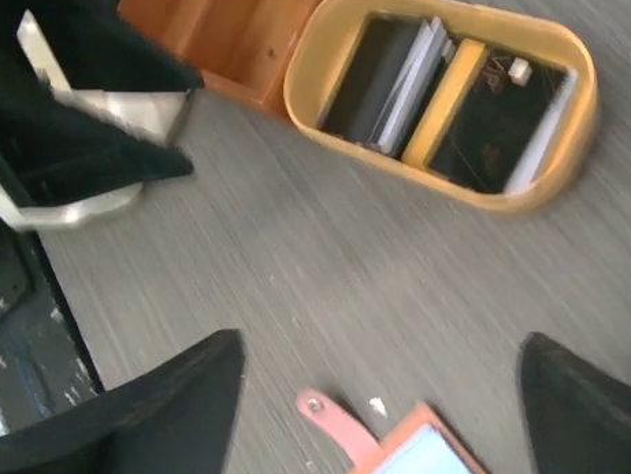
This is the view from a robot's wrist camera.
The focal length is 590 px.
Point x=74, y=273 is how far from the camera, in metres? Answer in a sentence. From where the picture was taken, point x=74, y=273 is about 0.533 metres away.
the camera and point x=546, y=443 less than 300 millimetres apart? yes
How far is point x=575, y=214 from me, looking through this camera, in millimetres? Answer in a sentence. The camera is separated from point x=575, y=214 by 321 millimetres.
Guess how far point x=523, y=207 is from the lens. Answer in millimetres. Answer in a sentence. From the viewpoint of this photo, point x=523, y=207 is 329 millimetres away.
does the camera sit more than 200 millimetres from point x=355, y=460 yes
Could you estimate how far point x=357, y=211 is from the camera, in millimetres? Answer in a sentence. The depth of point x=357, y=211 is 397 millimetres.
